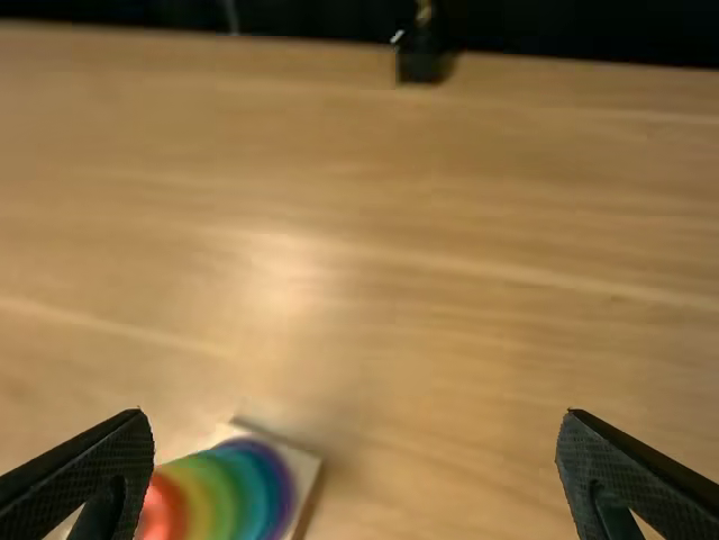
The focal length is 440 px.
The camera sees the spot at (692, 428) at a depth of 0.30 m.
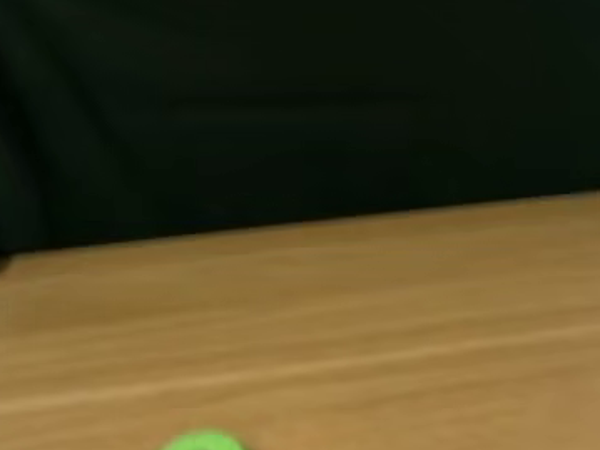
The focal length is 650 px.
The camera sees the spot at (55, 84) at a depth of 0.70 m.
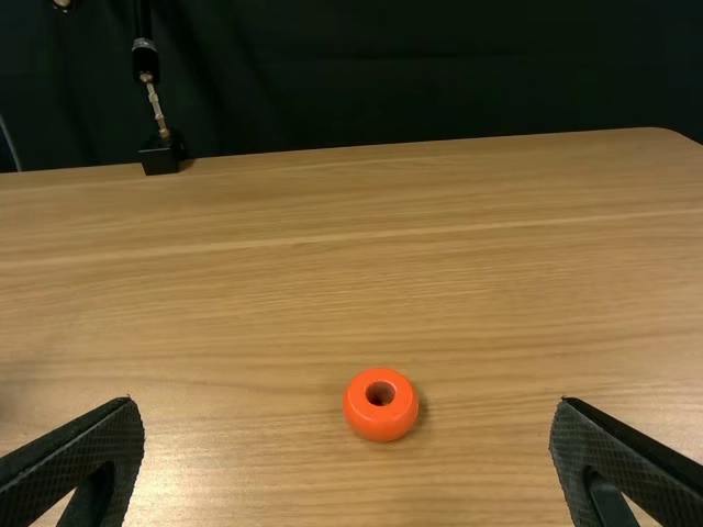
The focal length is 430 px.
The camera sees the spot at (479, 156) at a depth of 0.55 m.
